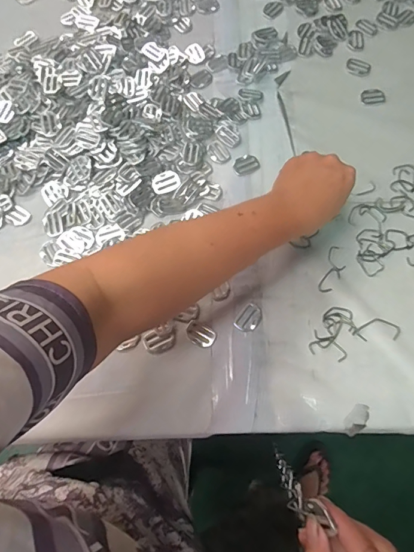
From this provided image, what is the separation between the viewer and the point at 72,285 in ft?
0.949

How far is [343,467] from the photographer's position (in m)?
1.047

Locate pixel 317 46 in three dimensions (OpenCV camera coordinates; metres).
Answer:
(0.157, -0.327, 0.564)

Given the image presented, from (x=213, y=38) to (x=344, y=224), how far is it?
34.0 cm

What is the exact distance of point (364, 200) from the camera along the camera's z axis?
1.592ft

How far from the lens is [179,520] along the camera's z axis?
0.466m

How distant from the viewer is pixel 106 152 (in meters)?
0.492

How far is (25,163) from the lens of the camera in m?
0.504

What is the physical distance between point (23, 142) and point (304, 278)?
1.298 feet

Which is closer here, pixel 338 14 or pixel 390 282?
pixel 390 282

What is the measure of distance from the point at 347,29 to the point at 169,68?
265mm

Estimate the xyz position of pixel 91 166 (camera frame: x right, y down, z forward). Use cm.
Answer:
(-14.5, -13.7, 49.6)

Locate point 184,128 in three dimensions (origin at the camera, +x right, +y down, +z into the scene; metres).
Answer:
(-0.029, -0.193, 0.518)

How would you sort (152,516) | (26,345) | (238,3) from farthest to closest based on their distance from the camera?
(238,3), (152,516), (26,345)

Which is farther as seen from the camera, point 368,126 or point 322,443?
point 322,443

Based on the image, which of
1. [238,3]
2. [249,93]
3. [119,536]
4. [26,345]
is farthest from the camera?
[238,3]

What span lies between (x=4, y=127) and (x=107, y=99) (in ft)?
0.461

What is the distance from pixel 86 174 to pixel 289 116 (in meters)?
0.277

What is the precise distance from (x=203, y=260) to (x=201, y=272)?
0.011 meters

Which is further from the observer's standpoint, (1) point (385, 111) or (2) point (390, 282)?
(1) point (385, 111)

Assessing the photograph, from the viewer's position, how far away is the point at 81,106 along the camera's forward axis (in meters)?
0.508

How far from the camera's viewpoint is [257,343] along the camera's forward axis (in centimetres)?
43.2

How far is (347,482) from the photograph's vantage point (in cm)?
101.8
